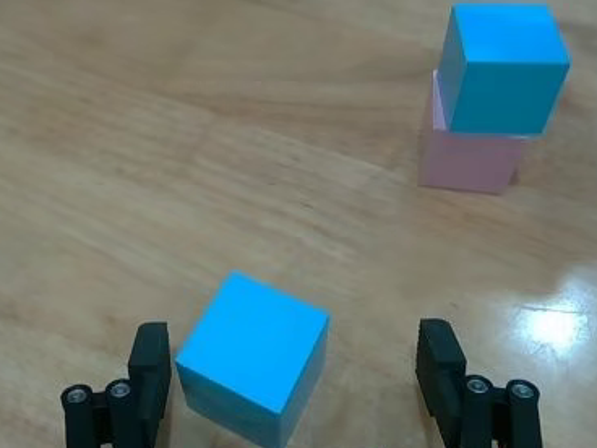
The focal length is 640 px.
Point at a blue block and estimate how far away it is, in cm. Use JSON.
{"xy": [249, 362], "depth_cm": 15.7}
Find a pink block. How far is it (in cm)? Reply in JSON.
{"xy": [468, 163], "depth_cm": 21.7}
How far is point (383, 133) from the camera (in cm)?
24.9
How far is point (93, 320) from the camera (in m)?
0.200
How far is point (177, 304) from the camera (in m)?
0.203
